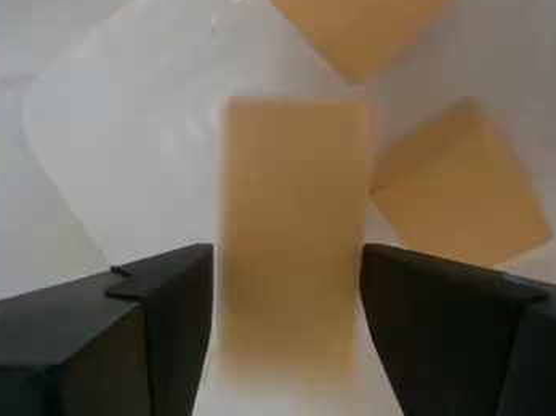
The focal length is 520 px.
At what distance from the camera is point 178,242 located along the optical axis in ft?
0.608

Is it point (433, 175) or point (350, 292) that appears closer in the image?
point (350, 292)

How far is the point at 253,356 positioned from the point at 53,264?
0.105m

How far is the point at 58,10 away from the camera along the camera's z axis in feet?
0.504

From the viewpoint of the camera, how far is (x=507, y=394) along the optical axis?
6.6 cm

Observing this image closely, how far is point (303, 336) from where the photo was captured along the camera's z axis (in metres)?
0.104

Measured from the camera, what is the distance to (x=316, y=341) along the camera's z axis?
0.105 metres

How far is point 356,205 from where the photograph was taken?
10.1cm

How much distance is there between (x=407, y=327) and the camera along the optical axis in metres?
0.089

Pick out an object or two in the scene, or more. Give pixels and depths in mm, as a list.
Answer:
- orange bar [289, 237]: 101 mm

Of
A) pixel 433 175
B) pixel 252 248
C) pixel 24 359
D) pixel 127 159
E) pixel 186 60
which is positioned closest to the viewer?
pixel 24 359

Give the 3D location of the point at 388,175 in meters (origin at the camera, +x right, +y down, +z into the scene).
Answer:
(0.028, -0.008, 0.134)

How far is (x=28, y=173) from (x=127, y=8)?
7.2 centimetres

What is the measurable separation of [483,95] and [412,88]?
1.8 cm

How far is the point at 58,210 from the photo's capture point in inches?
7.36

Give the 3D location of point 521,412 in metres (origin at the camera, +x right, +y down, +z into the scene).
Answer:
(0.028, 0.024, 0.063)

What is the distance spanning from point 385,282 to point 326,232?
0.047 feet

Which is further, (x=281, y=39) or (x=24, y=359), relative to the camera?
(x=281, y=39)
